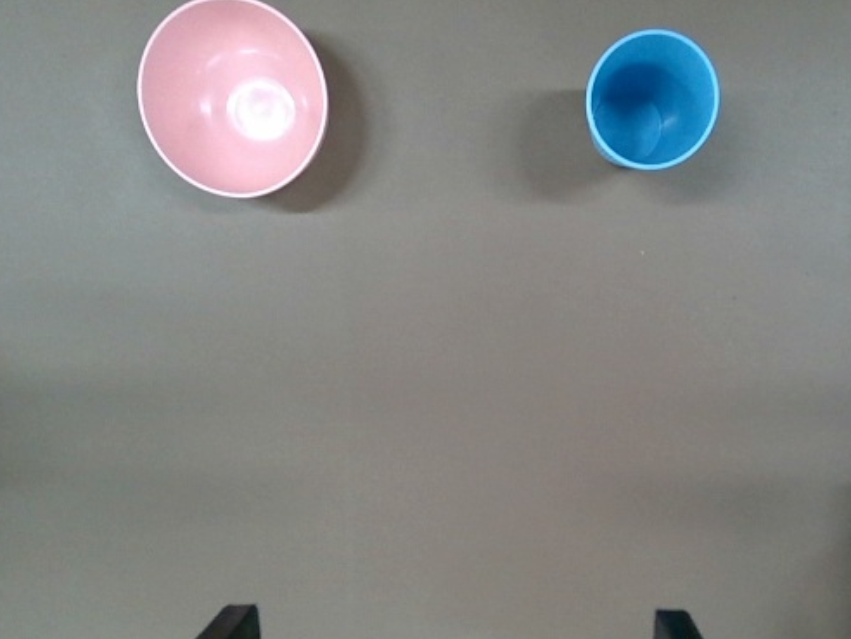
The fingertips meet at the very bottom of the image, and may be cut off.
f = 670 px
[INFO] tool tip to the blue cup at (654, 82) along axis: 34 cm
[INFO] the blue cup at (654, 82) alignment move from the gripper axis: 12 cm to the right; 24 cm up
